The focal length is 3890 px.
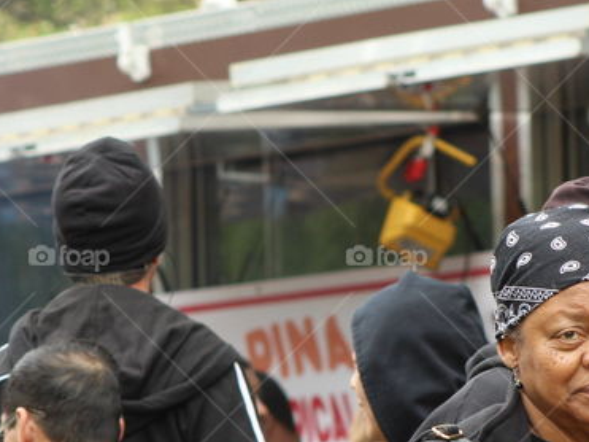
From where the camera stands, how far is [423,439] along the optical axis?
636 cm

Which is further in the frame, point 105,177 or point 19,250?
point 19,250

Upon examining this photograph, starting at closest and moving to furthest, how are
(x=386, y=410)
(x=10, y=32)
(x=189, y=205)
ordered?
(x=386, y=410) < (x=189, y=205) < (x=10, y=32)

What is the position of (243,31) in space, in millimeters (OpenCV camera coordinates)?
(-211, -787, 16181)

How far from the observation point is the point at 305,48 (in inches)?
626

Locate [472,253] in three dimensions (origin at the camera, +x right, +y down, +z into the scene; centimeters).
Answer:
(73, 13, 1591)

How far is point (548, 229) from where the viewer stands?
6.41m

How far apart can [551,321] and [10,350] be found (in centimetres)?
264

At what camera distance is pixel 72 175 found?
346 inches

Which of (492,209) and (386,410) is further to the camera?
(492,209)

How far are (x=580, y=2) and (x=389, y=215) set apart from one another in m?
1.69

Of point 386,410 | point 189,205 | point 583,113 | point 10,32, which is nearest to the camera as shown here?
point 386,410

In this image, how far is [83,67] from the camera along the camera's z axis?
17457mm

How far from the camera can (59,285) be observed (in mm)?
18207

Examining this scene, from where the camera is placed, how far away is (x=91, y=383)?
308 inches

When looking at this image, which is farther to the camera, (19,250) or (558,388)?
(19,250)

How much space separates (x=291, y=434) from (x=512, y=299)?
915 cm

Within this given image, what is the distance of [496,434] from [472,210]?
380 inches

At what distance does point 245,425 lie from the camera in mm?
8421

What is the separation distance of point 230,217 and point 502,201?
8.09 feet

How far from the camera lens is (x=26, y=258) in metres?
18.6

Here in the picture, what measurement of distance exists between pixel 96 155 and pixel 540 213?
2374 millimetres

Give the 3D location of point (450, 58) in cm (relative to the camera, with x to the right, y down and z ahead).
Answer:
(56, -58, 1391)
